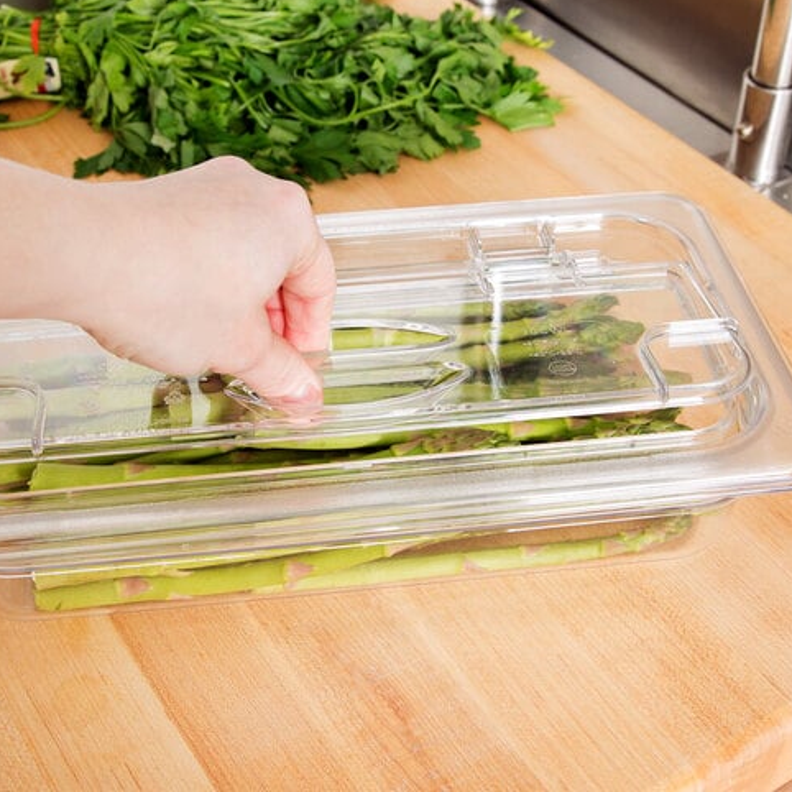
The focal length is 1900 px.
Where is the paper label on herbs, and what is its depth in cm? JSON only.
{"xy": [13, 78], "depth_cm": 93.3}
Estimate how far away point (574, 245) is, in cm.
73.5
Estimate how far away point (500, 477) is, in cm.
63.5
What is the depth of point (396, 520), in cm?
62.9
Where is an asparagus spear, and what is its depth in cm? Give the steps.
Location: (345, 570)
Opposite edges: (35, 600), (686, 531)
Size in the image = sqrt((686 - 35)**2 + (600 - 531)**2) = 655 px
Real size ~ 22.6 cm
Distance = focal length * real size / size in the image = 1900 * 22.6 / 655 = 65.6 cm
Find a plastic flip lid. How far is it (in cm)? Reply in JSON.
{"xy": [400, 418], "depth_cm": 65.5}
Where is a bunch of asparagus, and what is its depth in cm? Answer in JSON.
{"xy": [488, 378], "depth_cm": 66.9}
